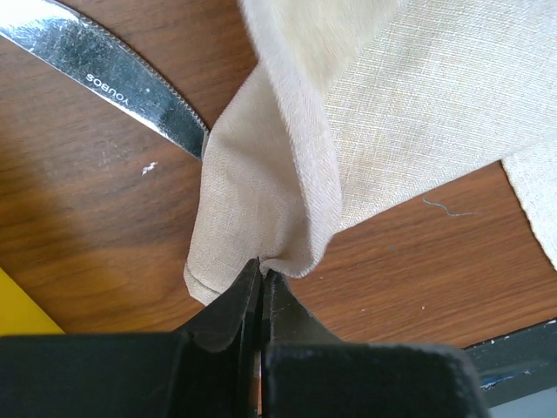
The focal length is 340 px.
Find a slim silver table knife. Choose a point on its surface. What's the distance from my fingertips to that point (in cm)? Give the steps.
Where the fingertips would meet: pixel (265, 267), depth ~ 14.8 cm
Slim silver table knife: pixel (49, 30), depth ~ 11.9 cm
Forward = object depth - fingertip depth = 11.9 - 14.8 = -2.9 cm
Right of the fingertips ~ -7.5 cm
Down from the fingertips ~ -8.9 cm
Distance = sqrt(forward**2 + right**2 + down**2) = sqrt((-2.9)**2 + (-7.5)**2 + (-8.9)**2) = 12.0 cm
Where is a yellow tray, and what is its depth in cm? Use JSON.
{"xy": [22, 317], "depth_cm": 15.6}
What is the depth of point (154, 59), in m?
0.132
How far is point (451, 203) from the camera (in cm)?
20.1
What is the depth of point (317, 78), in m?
0.145
